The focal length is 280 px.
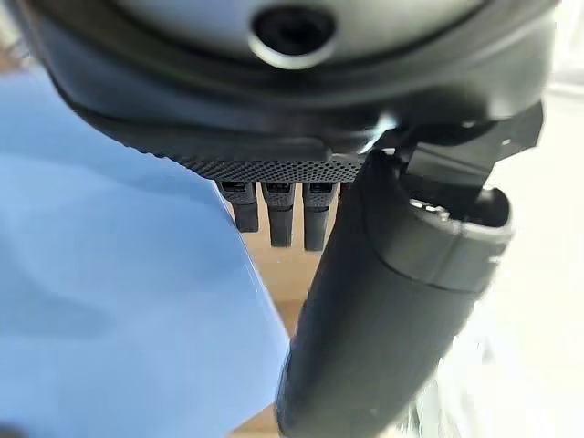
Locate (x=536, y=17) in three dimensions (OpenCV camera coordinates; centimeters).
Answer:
(3.3, -3.0, 3.8)

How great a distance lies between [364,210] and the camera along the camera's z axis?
63 mm

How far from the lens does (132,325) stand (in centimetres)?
15.6

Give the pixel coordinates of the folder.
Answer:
[110, 301]

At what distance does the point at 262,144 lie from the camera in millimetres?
59

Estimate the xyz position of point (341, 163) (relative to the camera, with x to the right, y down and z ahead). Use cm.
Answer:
(1.1, -1.9, 8.1)

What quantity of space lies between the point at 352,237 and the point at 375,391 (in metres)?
0.05

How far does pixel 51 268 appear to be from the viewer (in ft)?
0.50

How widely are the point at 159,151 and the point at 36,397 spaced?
16.1cm

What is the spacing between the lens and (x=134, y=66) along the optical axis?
0.143 ft

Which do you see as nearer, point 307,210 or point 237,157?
point 237,157

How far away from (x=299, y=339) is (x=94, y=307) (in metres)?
0.13

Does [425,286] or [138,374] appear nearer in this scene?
[425,286]

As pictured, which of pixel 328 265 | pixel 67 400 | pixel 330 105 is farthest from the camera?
pixel 67 400

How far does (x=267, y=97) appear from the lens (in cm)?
4.8

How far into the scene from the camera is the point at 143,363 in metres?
0.15

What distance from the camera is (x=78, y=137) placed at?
6.91 inches
